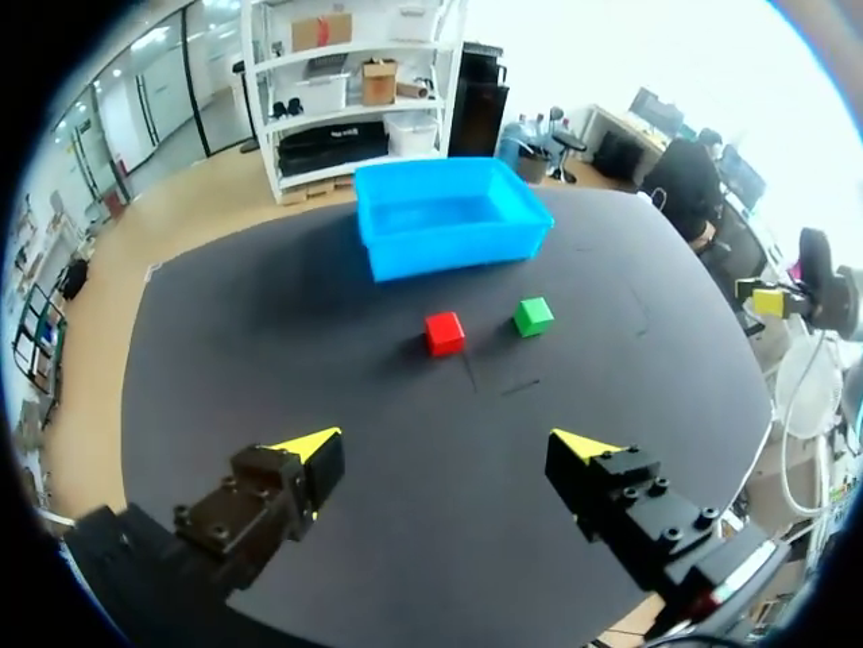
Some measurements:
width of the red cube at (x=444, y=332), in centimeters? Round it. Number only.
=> 4
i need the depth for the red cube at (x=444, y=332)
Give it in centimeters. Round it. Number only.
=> 27
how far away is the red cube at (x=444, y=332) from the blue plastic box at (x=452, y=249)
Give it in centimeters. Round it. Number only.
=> 10
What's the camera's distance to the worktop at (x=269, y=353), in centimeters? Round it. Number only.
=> 27
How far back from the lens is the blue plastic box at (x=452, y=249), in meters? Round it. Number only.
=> 0.31
